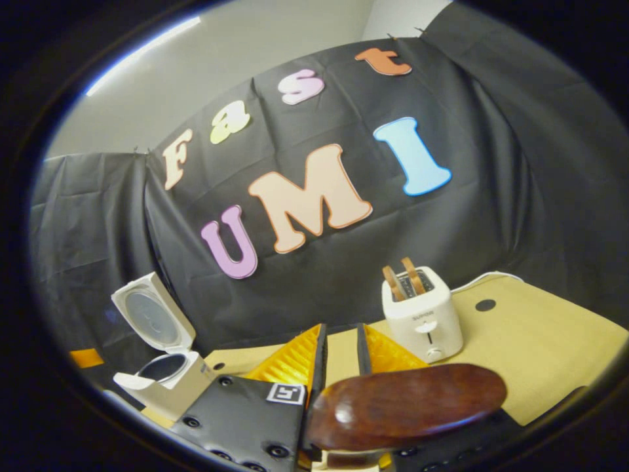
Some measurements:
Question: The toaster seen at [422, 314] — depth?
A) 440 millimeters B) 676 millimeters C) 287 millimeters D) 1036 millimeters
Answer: C

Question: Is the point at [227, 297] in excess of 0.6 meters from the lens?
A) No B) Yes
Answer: B

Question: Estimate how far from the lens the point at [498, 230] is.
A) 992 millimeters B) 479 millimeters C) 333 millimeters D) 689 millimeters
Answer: B

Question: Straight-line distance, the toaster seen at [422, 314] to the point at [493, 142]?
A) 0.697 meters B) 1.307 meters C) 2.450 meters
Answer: A

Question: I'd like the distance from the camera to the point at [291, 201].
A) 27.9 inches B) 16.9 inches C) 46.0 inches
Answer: A

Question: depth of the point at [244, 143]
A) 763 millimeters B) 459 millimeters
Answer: A

